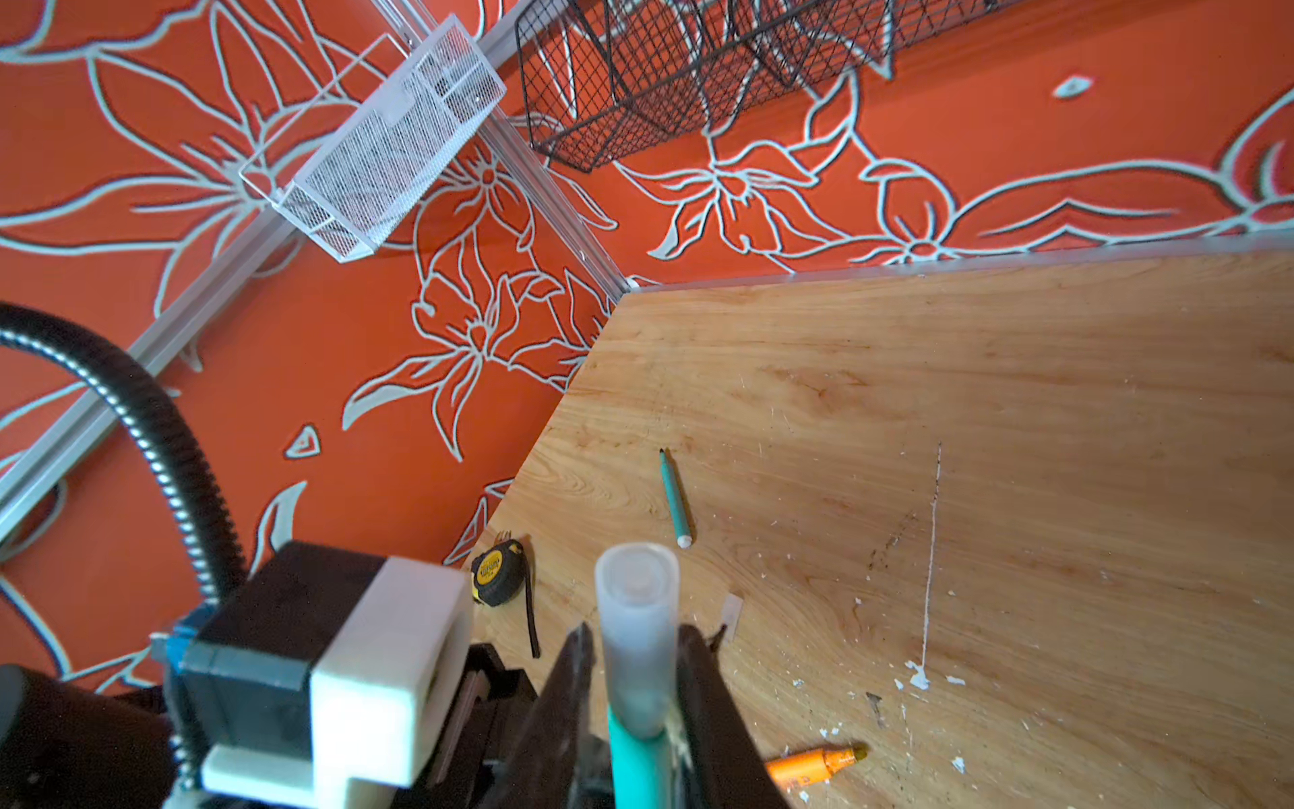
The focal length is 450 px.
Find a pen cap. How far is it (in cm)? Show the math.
Location: (635, 568)
Edge pixels: (637, 543), (637, 737)
Apparent size = 737 - 543 = 194 px
Physical size: about 3.6 cm
Distance from the camera = focal length * physical size / apparent size = 450 * 3.6 / 194 = 8.4 cm
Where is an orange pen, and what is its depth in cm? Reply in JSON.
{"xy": [806, 768], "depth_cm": 30.8}
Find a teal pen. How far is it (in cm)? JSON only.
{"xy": [667, 467], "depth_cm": 53.2}
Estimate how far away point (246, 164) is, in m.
0.486
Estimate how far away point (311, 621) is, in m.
0.093
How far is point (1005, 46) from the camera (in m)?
0.344
